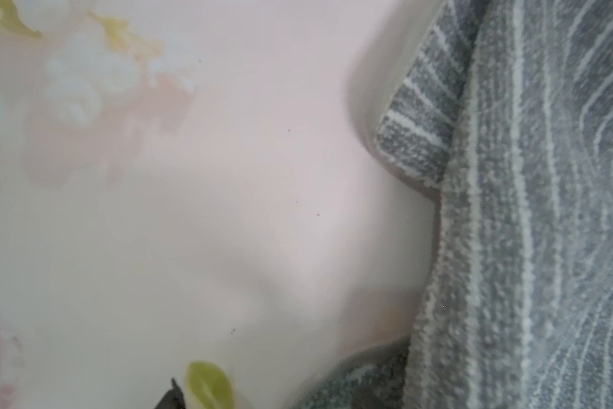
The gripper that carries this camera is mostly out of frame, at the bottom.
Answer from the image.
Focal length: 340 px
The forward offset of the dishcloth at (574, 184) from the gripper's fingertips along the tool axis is thirty-four millimetres.
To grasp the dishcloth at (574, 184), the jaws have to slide right.
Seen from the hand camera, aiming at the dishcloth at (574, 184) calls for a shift up.
